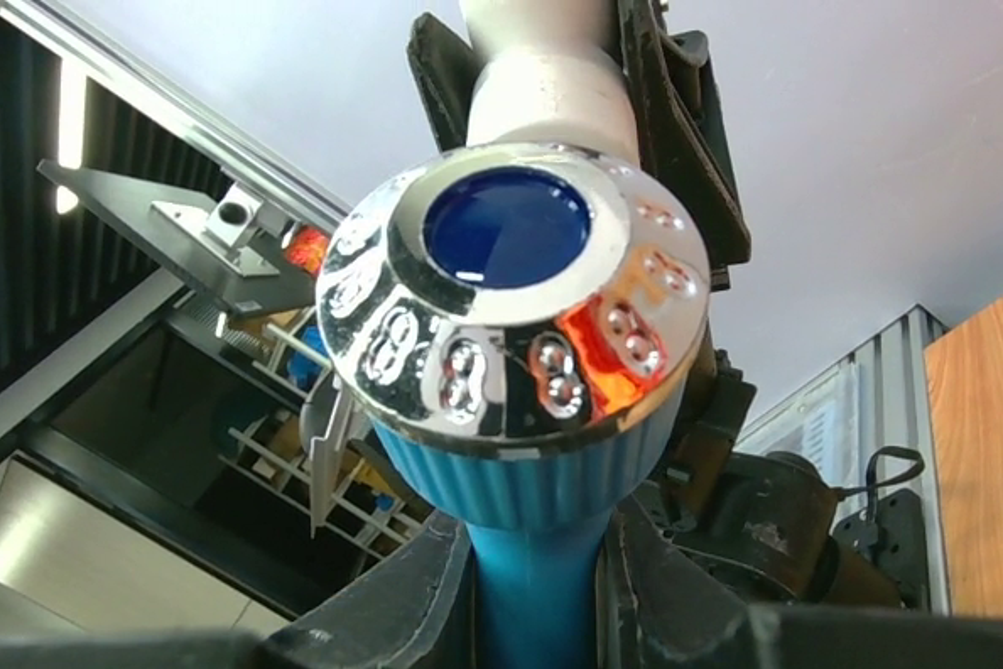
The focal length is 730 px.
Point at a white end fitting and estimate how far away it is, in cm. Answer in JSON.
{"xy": [553, 97], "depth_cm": 13.6}
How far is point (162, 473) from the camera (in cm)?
371.0
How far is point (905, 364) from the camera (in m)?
0.60
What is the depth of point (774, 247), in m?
0.64
